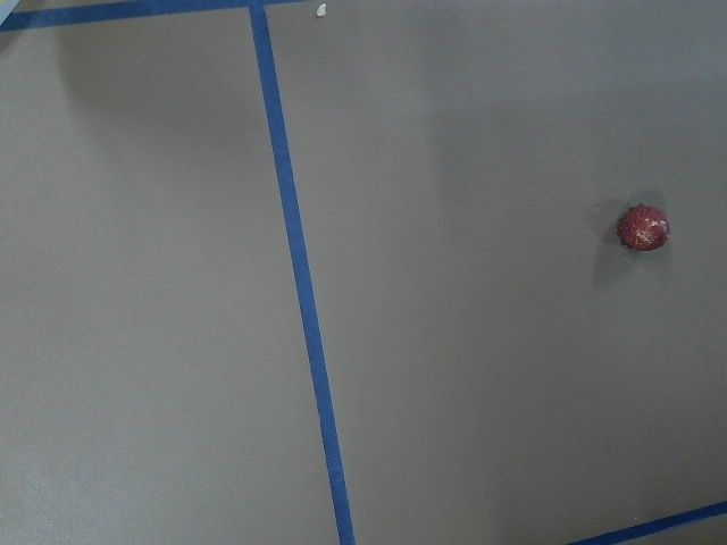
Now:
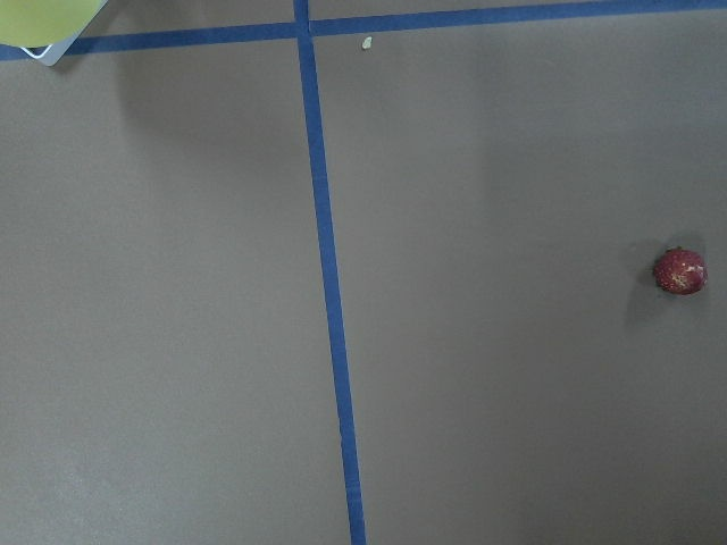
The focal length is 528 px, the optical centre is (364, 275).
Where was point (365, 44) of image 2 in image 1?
[319, 12]
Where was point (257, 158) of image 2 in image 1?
[213, 133]
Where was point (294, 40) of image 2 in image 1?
[246, 9]
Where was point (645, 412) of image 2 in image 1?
[618, 369]
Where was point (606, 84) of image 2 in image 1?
[562, 46]
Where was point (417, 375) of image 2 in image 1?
[393, 348]
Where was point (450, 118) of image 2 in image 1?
[410, 85]
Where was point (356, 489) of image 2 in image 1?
[338, 469]
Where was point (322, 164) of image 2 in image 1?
[282, 137]
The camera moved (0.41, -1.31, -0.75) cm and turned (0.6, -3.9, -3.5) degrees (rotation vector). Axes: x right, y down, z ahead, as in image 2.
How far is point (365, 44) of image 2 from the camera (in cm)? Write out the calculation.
Same point in image 1: (319, 12)
Lens distortion: small
Without the rotation = (319, 12) rotated by (-0.6, 3.9, 3.5) degrees = (371, 18)
Disparity in y = 18 - 44 = -26 px
Pixels from centre = 18 - 275 = -257 px
Depth = (focal length · move down - pixels from centre · move ahead) / disparity = (528 · (-1.31) - (-257) · (-0.75)) / (-26) = (-691.68 - 192.75) / (-26) = -884.43 / (-26) = 34.0 cm
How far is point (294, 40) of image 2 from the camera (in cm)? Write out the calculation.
Same point in image 1: (246, 9)
Lens distortion: small
Without the rotation = (246, 9) rotated by (-0.6, 3.9, 3.5) degrees = (300, 13)
Disparity in y = 13 - 40 = -27 px
Pixels from centre = 13 - 275 = -262 px
Depth = (focal length · move down - pixels from centre · move ahead) / disparity = (528 · (-1.31) - (-262) · (-0.75)) / (-27) = (-691.68 - 196.5) / (-27) = -888.18 / (-27) = 32.9 cm
